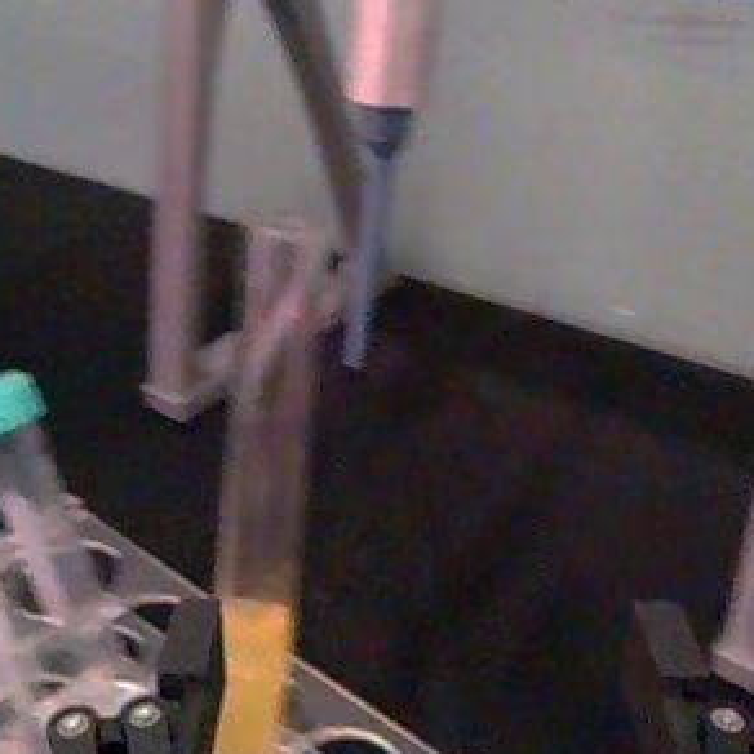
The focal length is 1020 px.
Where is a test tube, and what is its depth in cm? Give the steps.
Position in the image: (269, 419)
Edges: (217, 545), (299, 552)
Apparent size = sqrt((299 - 217)^2 + (552 - 545)^2) = 82 px
Physical size ≈ 1.9 cm
Depth = focal length * physical size / apparent size = 1020 * 1.9 / 82 = 23.6 cm
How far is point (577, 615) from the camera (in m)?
0.355
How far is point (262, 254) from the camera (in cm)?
21.3
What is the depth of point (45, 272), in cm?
62.0
